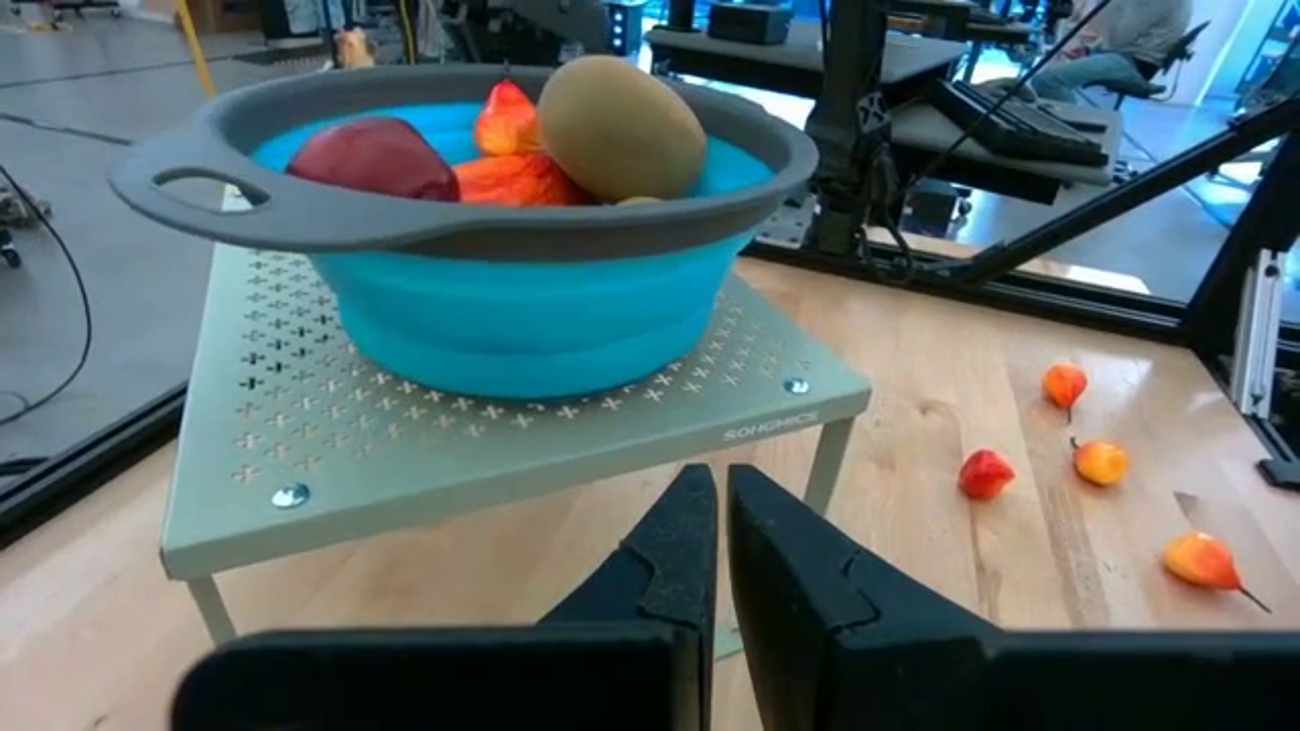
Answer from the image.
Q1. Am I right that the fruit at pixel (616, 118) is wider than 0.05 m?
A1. yep

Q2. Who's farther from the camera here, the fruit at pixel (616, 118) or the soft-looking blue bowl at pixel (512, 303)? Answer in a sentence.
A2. Of the fruit at pixel (616, 118) and the soft-looking blue bowl at pixel (512, 303), the one with the larger depth is the fruit.

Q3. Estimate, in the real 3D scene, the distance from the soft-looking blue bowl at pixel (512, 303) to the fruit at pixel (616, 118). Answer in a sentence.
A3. distance from the soft-looking blue bowl at pixel (512, 303) to the fruit at pixel (616, 118) is roughly 4.3 in

